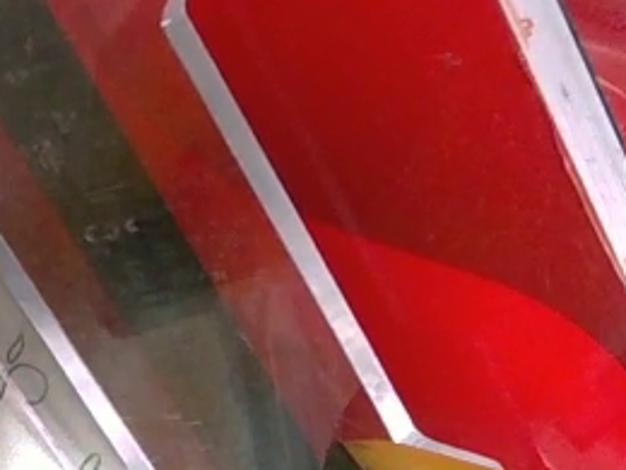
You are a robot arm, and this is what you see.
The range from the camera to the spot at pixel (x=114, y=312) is 95 millimeters.
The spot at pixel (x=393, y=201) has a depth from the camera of 90 millimeters.
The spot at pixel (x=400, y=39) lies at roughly 84 millimeters from the camera.
